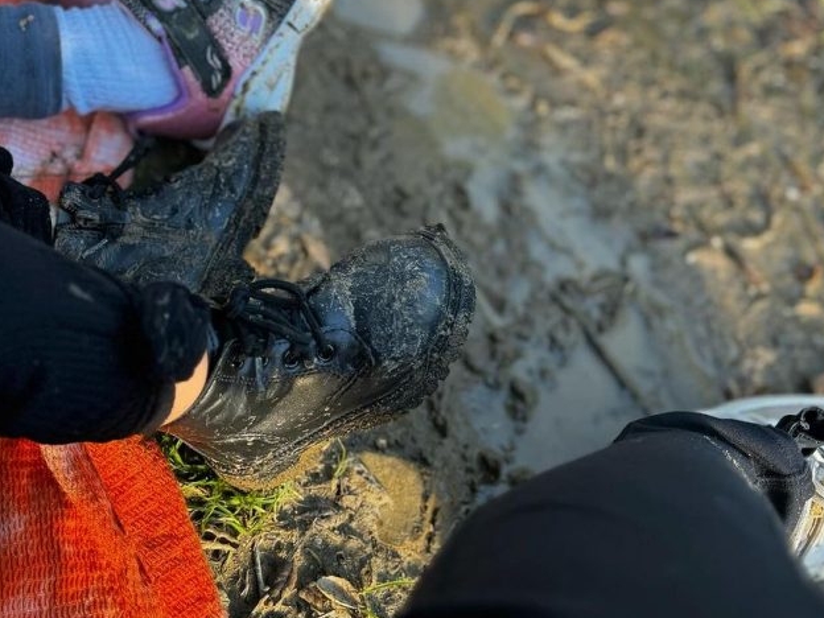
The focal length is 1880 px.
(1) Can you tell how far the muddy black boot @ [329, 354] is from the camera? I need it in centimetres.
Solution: 101
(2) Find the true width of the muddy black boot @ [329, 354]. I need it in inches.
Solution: 4
